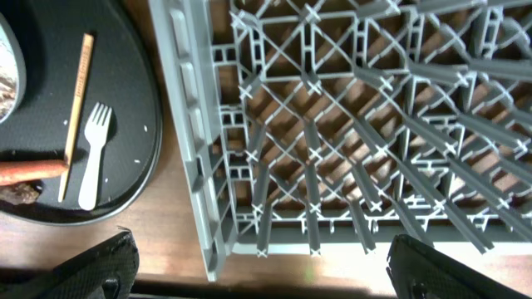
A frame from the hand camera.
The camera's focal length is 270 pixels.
Projected onto the approach axis, the distance from the fingertips to the orange carrot located at (x=17, y=171) comes to 225 mm.
Lining my fingers up with the orange carrot located at (x=17, y=171) takes a sideways move of 317 mm left.
